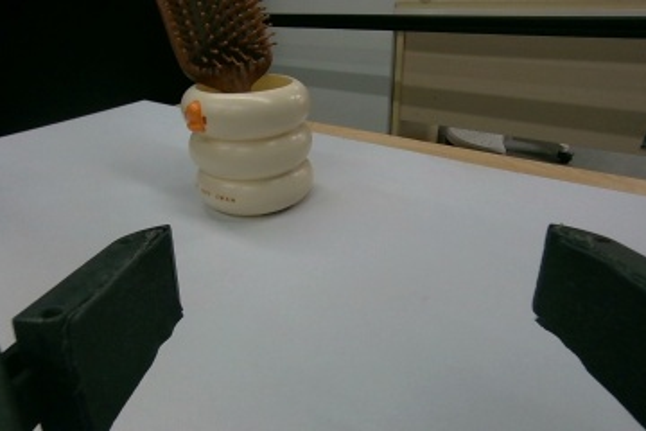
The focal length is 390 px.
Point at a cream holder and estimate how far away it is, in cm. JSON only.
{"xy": [250, 144], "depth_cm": 29.3}
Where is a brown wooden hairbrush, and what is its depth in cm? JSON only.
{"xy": [218, 35], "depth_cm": 30.4}
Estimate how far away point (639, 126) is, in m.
1.147
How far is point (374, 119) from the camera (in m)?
1.584
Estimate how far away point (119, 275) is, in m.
0.069
